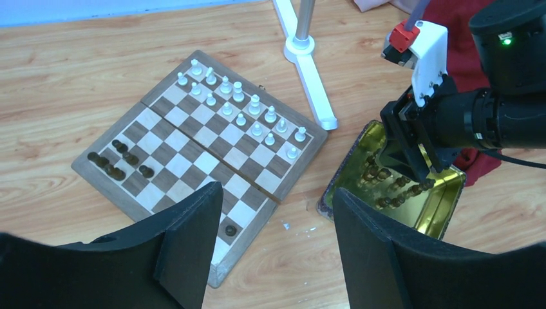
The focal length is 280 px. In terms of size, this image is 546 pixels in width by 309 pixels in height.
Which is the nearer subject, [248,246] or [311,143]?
[248,246]

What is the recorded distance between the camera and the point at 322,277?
407 mm

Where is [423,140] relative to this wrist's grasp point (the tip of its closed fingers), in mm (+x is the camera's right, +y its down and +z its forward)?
(149, -35, 132)

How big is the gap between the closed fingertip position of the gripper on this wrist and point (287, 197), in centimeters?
30.2

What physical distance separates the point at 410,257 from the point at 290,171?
374 millimetres

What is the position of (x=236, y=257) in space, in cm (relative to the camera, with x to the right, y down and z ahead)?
(-5.7, 13.9, 38.4)

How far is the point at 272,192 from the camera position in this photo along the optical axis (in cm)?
42.1

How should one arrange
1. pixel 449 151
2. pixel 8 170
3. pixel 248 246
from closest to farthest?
pixel 449 151, pixel 248 246, pixel 8 170

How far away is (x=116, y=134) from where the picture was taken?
0.437 metres

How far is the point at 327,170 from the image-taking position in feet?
1.540

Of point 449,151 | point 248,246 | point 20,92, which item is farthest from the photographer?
point 20,92

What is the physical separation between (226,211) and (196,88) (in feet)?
0.711

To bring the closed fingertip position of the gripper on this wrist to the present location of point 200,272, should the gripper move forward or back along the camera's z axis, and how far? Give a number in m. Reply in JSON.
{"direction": "back", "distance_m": 0.036}

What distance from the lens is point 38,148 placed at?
17.46 inches

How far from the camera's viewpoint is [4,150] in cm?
43.8

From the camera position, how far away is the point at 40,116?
0.464 metres

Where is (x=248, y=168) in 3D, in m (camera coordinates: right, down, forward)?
(-0.045, 0.017, 0.433)

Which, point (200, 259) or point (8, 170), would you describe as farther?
point (8, 170)

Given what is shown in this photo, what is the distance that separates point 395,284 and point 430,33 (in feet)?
0.857

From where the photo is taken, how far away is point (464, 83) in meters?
0.494

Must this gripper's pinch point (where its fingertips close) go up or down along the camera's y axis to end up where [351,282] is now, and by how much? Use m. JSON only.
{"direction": "down", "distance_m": 0.031}

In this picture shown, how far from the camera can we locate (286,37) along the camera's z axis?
56.3cm

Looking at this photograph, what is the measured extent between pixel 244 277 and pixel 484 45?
1.245ft

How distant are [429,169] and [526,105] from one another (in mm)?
117

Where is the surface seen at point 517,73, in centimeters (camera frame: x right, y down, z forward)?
(17.2, -6.0, 19.7)

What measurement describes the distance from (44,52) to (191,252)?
0.620m

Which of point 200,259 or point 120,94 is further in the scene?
point 120,94
